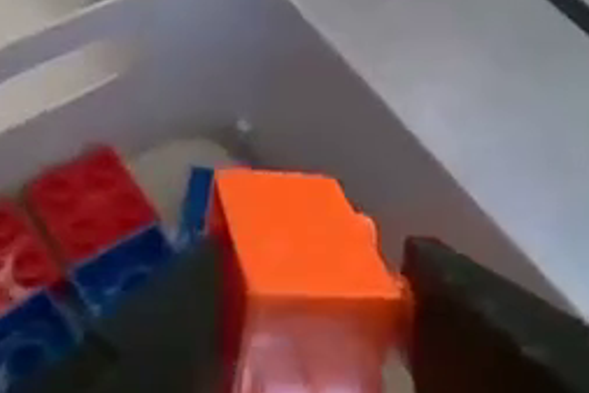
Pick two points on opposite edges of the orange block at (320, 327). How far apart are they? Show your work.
Physical size ~ 2.0 cm
Endpoints: (242, 329), (398, 326)
Apparent size = sqrt((398 - 242)**2 + (329 - 326)**2) = 156 px
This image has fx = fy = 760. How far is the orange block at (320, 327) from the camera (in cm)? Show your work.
Distance = focal length * physical size / apparent size = 760 * 2.0 / 156 = 9.7 cm
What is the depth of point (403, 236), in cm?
21.7
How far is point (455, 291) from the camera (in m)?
0.09
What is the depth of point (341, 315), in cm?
9.3
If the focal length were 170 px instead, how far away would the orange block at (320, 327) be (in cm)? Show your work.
Distance = focal length * physical size / apparent size = 170 * 2.0 / 156 = 2.2 cm
